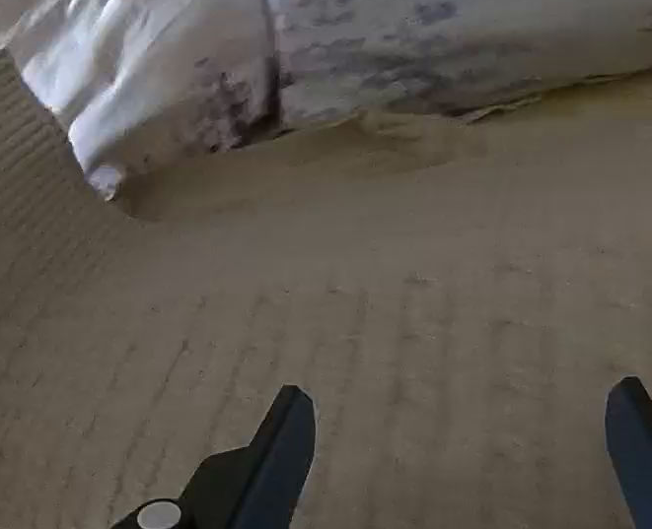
pixel <631, 16> camera range (centimetres):
19.9
closer: pixel <490, 458> or pixel <291, 139>:
pixel <490, 458>
distance from camera to pixel <156, 350> (centimetres):
21.2
pixel <488, 18> distance from viewpoint (centimetres):
22.1
pixel <206, 402> z distance from camera (centimetres):
18.6
pixel <482, 67> range from camera (centimetres):
23.6
Euclidean pixel <291, 139>–pixel <156, 350> (centimetres):
13.3
